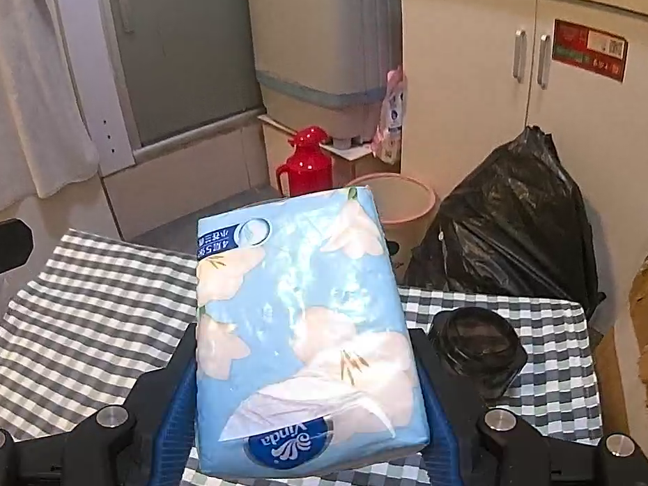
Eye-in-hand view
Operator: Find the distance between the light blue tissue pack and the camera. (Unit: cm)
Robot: 8.9 cm
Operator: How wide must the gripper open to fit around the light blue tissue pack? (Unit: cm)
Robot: 5.0 cm
